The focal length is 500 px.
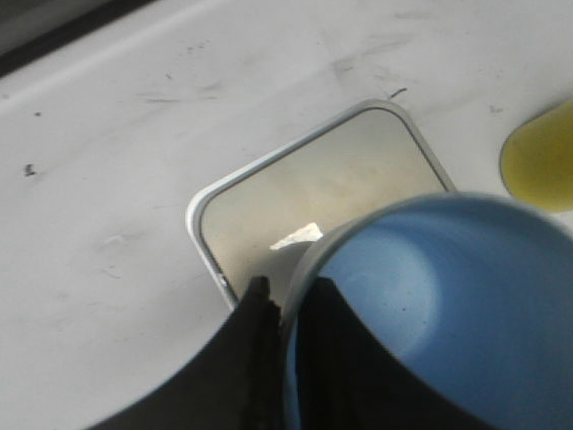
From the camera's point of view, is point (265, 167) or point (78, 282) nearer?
point (265, 167)

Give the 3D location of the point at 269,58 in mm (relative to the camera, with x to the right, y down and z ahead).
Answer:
(-11, -104, 326)

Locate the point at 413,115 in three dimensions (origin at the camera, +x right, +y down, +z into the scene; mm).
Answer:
(84, -66, 327)

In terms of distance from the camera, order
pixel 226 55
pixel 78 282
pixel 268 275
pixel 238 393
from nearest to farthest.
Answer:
pixel 238 393, pixel 268 275, pixel 78 282, pixel 226 55

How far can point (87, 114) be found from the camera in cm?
31.4

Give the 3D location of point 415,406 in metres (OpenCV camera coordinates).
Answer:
(0.018, 0.026, 0.070)

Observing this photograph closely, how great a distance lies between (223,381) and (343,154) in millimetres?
214

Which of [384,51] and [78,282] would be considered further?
[384,51]

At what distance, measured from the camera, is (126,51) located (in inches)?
12.64

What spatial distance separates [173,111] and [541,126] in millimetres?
224

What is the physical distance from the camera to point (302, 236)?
0.887ft

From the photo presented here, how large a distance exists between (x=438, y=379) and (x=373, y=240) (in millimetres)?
53

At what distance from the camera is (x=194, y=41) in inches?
12.78

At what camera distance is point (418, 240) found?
180 mm

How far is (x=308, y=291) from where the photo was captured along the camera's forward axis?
11.9 cm

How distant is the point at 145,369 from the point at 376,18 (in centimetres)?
27.0

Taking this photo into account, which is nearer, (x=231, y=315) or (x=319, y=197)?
(x=231, y=315)

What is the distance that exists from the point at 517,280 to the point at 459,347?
3.1 cm

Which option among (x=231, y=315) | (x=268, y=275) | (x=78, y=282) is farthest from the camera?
(x=78, y=282)

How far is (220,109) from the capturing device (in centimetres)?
31.9

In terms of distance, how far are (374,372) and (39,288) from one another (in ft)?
0.892

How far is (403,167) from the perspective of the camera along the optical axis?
0.279m

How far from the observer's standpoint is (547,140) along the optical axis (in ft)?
0.913
